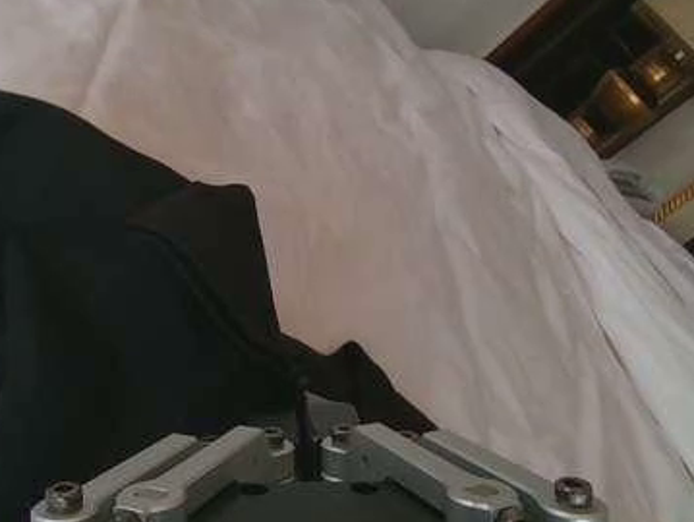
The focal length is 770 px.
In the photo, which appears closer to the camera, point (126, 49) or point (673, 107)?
point (126, 49)

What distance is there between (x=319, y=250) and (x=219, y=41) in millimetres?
224

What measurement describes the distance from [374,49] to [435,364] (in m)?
0.635

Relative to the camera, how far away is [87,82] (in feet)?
1.351

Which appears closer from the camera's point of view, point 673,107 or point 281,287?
point 281,287

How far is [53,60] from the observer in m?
0.401

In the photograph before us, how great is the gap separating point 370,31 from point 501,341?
0.617m

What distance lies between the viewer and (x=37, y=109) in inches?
12.53

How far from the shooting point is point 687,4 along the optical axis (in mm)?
2342

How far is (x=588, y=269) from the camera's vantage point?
1169 mm

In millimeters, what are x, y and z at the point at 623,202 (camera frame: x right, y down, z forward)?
(552, -120, 1614)

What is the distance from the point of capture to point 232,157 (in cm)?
50.8

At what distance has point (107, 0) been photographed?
498 mm

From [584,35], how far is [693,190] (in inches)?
54.06

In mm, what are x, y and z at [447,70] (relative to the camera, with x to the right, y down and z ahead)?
(210, -404, 1646)

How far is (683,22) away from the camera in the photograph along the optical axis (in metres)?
2.323

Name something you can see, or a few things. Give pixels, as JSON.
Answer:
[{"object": "T-shirt", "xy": [55, 250]}]

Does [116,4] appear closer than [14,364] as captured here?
No
